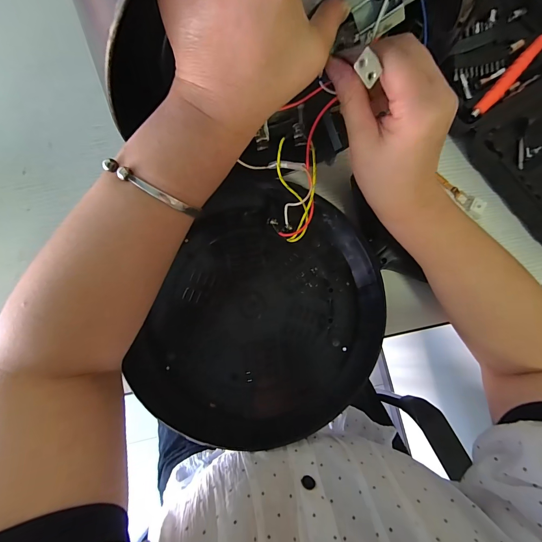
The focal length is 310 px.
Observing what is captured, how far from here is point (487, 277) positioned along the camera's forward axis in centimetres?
23.5

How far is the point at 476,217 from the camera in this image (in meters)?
0.348

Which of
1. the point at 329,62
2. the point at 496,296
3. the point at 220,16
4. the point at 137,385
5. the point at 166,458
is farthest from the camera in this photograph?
the point at 166,458

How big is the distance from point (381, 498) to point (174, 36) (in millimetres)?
318

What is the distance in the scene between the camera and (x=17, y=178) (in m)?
0.379

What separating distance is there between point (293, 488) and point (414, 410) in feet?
0.937

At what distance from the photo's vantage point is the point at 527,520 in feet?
0.604

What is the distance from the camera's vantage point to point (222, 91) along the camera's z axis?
0.179 metres

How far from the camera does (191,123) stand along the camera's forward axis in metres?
0.185

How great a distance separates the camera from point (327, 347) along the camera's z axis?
0.307 metres

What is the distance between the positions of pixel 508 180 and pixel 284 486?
0.383 meters

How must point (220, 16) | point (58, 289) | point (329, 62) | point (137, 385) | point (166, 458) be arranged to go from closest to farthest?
1. point (220, 16)
2. point (58, 289)
3. point (329, 62)
4. point (137, 385)
5. point (166, 458)

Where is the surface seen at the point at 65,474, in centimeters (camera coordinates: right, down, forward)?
(-11.3, 11.3, 16.9)

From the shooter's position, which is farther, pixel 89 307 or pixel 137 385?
pixel 137 385

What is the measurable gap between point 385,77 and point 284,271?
0.191m

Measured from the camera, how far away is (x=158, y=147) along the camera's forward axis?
7.26 inches

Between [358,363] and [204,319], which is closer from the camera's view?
[358,363]

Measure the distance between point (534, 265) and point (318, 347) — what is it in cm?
26.6

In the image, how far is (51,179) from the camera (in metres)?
0.390

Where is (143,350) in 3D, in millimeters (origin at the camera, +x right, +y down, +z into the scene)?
(-125, 81, 306)

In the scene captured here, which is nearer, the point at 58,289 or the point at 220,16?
the point at 220,16

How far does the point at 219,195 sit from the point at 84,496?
0.279m

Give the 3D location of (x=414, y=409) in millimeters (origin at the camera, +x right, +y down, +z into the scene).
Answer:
(214, 208, 433)
